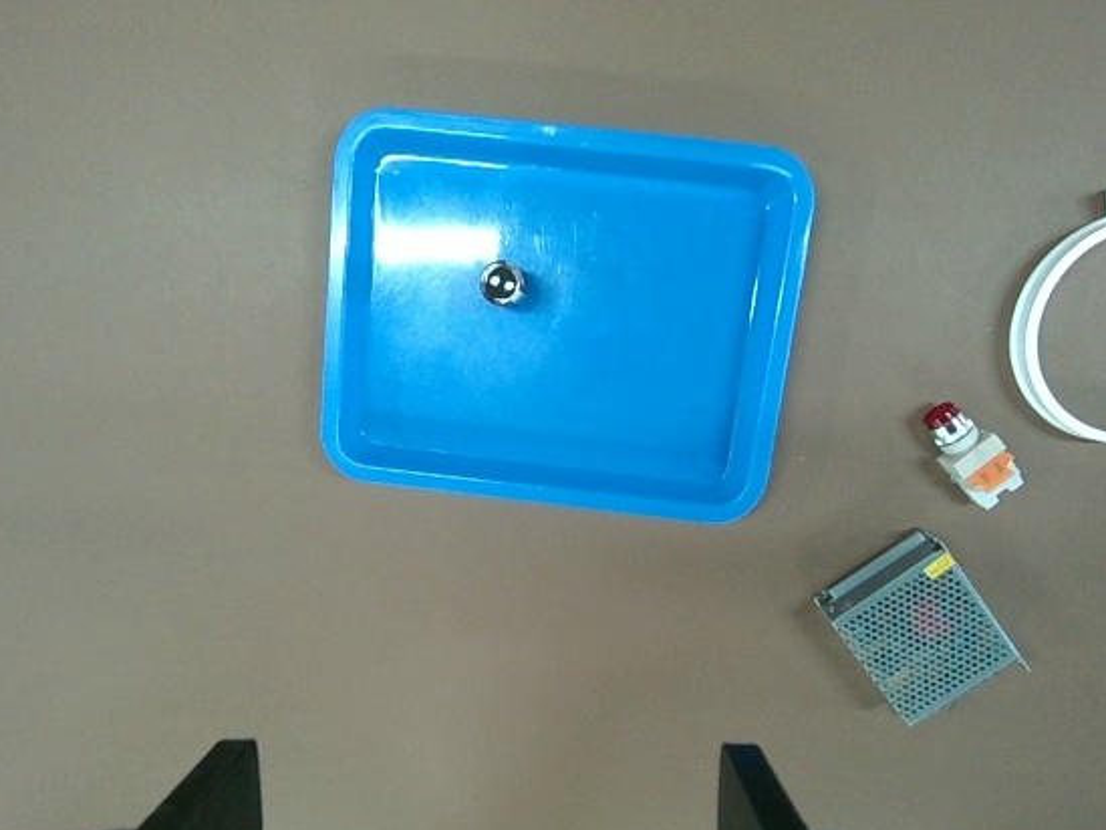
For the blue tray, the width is 331 mm.
